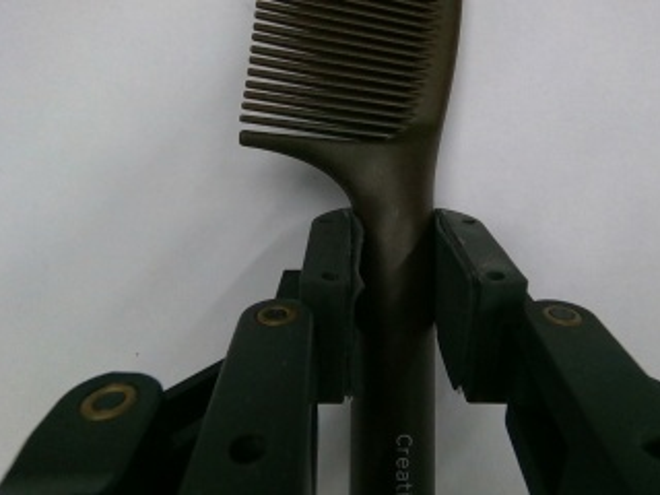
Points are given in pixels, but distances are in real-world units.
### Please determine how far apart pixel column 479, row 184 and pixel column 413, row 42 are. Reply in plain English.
About 3.6 cm apart.

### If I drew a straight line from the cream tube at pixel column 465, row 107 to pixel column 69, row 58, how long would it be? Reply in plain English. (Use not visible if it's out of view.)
not visible

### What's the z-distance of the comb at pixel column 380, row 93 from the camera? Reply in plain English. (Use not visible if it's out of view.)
Maybe 9.3 cm.

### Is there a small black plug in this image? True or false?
false

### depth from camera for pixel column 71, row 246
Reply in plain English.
Approximately 11.3 cm.

